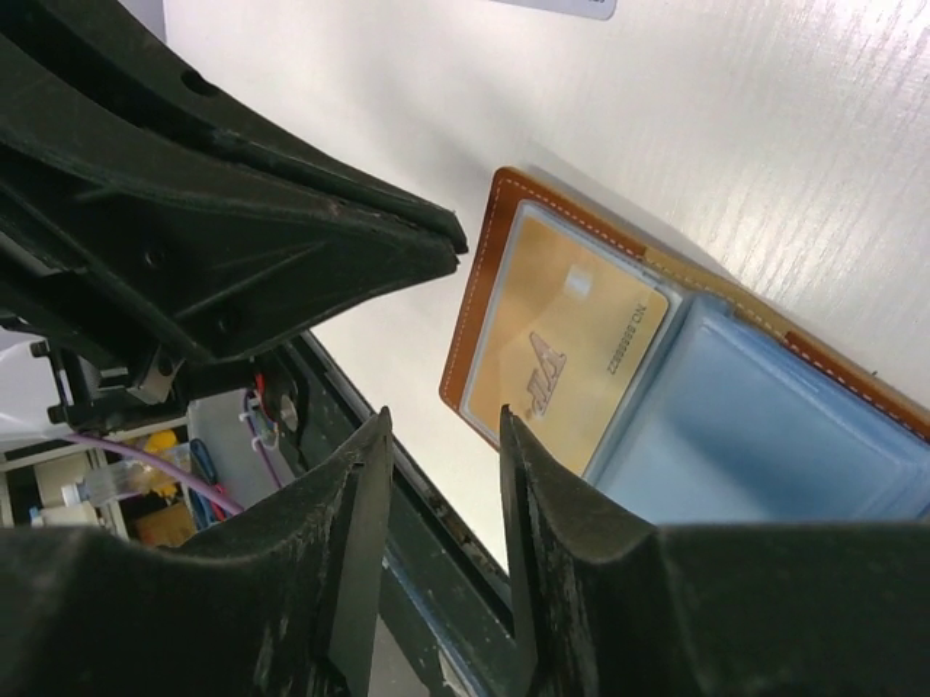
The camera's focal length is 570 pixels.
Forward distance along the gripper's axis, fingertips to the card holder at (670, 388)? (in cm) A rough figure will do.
1 cm
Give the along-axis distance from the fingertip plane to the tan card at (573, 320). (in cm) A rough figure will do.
4 cm
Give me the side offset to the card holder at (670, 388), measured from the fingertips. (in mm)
right by 62 mm
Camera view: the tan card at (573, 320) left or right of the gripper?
right
